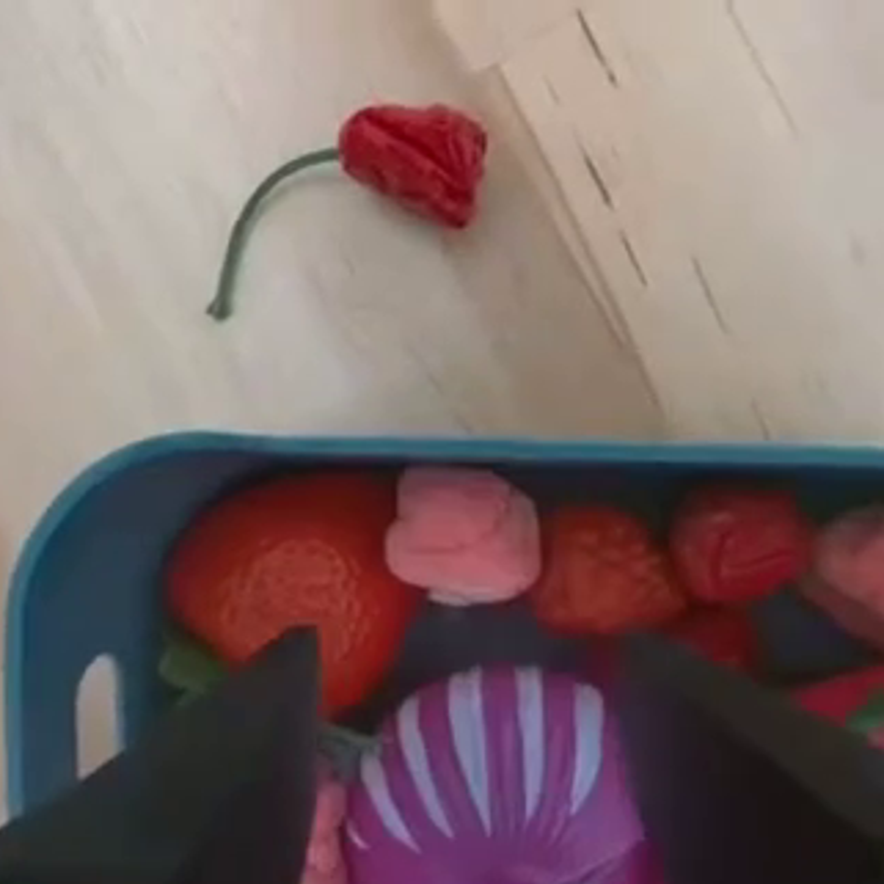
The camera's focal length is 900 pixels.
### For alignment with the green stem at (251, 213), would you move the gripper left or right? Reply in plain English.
Should be left.

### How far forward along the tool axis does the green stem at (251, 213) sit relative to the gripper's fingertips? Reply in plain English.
77 millimeters forward.

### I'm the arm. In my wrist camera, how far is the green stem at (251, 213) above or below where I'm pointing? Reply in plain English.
47 millimeters up.

